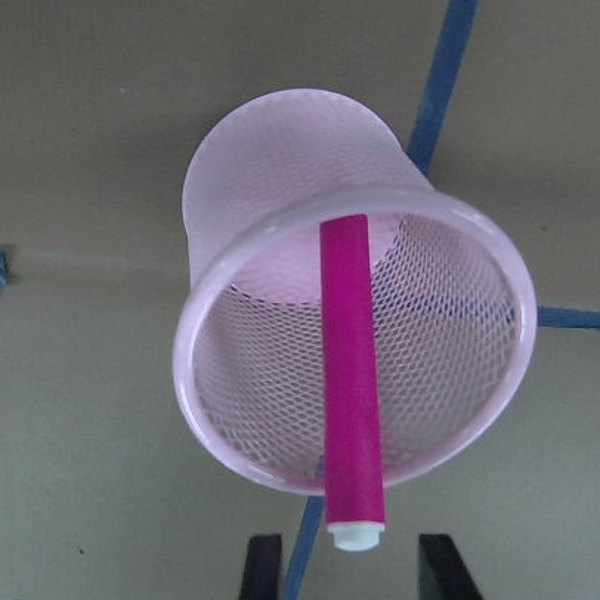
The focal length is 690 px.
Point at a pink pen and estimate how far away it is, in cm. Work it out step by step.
Location: (350, 392)
Edge pixels: (324, 384), (376, 381)
Span in pixels = √((376 − 324)² + (384 − 381)²) = 52 px
True span ≈ 1.4 cm
Distance from the camera = focal length × true span ÷ span in pixels = 690 × 1.4 ÷ 52 = 18.6 cm
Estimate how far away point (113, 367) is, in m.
0.276
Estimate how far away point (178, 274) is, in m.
0.257
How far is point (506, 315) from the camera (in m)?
0.178
